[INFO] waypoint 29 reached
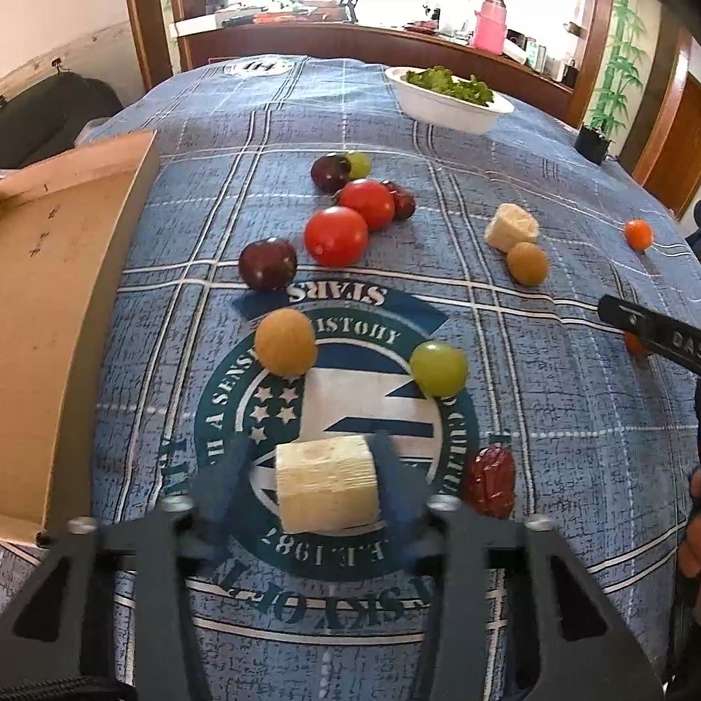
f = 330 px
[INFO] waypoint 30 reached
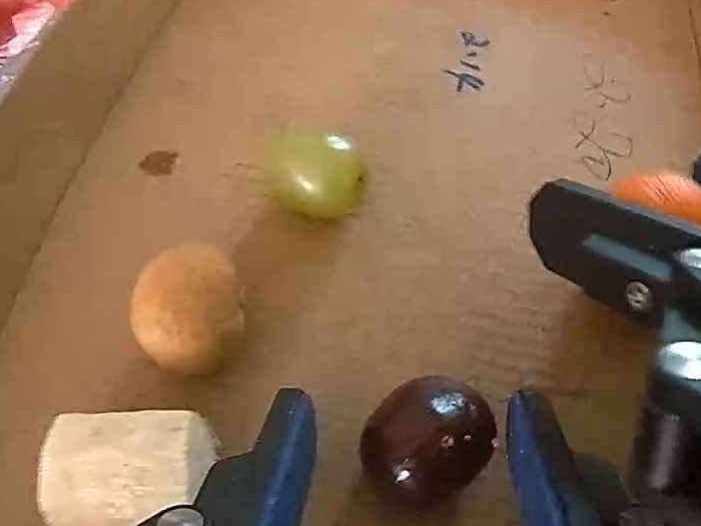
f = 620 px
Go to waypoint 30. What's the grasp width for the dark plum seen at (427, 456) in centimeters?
2.9
